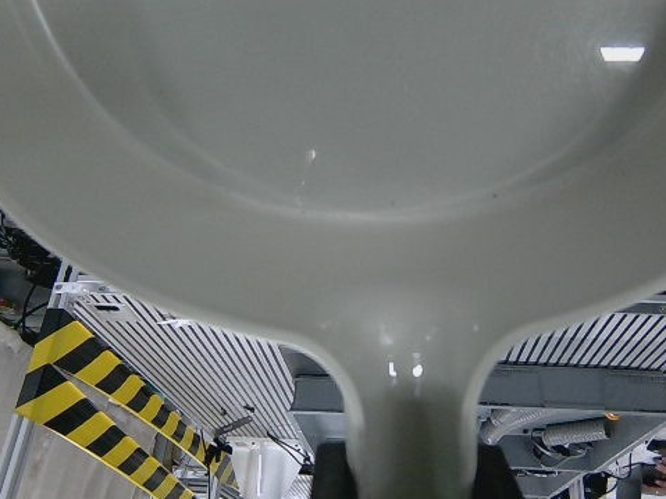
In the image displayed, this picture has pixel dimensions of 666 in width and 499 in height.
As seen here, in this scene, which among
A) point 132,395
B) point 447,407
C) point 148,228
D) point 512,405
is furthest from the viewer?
point 132,395

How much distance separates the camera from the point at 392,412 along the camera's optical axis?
0.455 feet

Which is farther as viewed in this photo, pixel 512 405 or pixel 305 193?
pixel 512 405

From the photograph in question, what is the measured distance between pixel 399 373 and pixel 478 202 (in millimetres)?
67

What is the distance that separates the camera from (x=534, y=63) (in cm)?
18.0

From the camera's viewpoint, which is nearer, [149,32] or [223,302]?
[223,302]

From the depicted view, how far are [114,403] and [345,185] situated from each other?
129.5 centimetres

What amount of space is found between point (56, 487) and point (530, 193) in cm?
250.6

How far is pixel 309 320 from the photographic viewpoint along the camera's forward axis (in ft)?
0.488

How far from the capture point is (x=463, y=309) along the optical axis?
0.500ft

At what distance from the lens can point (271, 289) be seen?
15.5 centimetres

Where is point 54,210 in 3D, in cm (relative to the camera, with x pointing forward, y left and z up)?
(14.5, 6.1, 0.9)

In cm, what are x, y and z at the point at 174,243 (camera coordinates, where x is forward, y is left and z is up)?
(15.7, 3.8, 0.1)

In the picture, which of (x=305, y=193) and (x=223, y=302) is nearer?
(x=223, y=302)

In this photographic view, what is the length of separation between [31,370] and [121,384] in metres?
0.303

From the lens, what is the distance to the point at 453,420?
13.6 cm

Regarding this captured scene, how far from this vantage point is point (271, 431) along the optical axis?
192.5 cm

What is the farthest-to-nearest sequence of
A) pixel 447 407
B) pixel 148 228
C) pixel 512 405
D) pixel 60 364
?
pixel 512 405 > pixel 60 364 > pixel 148 228 > pixel 447 407

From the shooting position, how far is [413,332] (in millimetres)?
149

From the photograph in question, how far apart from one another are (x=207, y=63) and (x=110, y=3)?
2.9 cm

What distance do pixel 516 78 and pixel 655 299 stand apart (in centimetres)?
99.5

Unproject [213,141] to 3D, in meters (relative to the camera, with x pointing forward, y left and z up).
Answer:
(0.186, 0.034, 0.031)

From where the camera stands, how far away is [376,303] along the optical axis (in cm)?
15.5
